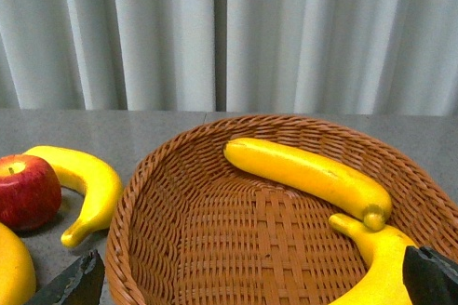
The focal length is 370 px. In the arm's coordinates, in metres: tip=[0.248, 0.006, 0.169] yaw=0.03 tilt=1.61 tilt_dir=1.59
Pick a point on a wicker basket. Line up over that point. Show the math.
Wicker basket: pixel (194, 227)
Where the gripper would land: below the picture
Offset right in the picture ≈ -0.028 m
Offset up in the picture ≈ 0.207 m
Picture right, in the arm's axes = (cos(yaw), sin(yaw)) = (cos(0.03), sin(0.03)) = (1.000, 0.030)
Picture up, in the arm's axes = (-sin(yaw), cos(yaw)) = (-0.030, 1.000)
Move = offset right × picture right + offset up × picture up = -0.028 × (1.000, 0.030) + 0.207 × (-0.030, 1.000) = (-0.034, 0.206) m
Goal = tip + move = (0.248, 0.006) + (-0.034, 0.206) = (0.214, 0.212) m
Distance to move = √((-0.034)² + 0.206²) = 0.209 m
Lined up to begin with (within 0.02 m)? 0.209 ≥ 0.02, so no
